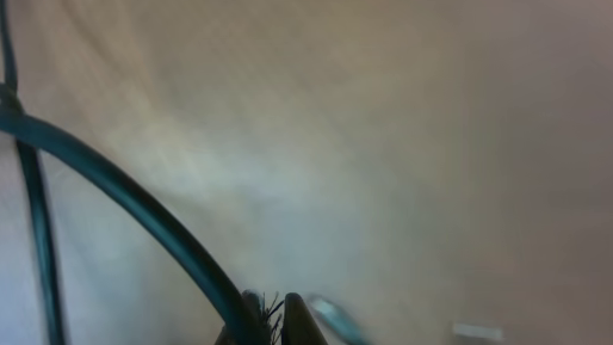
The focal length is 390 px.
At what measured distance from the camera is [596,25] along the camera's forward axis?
24.1 centimetres

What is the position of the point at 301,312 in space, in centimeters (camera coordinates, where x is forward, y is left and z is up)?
(8.0, 0.1, -2.9)

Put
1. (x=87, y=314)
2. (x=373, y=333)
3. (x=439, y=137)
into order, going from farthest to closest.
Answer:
(x=439, y=137) > (x=373, y=333) > (x=87, y=314)

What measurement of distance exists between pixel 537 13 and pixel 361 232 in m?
0.17

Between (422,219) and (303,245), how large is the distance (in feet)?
0.21

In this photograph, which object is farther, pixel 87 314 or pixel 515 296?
pixel 515 296

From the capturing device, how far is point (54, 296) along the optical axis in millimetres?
171

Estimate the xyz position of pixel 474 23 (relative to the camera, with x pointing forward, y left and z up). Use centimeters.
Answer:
(22.7, -9.6, 8.6)

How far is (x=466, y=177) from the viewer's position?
0.700 feet

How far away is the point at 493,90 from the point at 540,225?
78mm

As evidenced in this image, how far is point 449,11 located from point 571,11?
0.256 ft

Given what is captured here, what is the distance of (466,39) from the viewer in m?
0.23

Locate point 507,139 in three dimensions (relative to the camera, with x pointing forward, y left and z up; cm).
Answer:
(22.1, -11.1, 1.8)

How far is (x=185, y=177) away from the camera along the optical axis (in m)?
0.19

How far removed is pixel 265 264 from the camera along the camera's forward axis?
0.19m

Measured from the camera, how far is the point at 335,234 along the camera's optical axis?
197 mm

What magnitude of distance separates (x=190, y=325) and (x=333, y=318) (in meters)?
0.07

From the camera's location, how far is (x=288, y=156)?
0.651 ft

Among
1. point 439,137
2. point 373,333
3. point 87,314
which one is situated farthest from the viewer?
point 439,137

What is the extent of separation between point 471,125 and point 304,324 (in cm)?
17.8

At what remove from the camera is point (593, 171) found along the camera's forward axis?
0.744 feet

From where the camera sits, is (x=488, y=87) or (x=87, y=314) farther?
(x=488, y=87)

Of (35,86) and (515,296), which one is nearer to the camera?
(35,86)
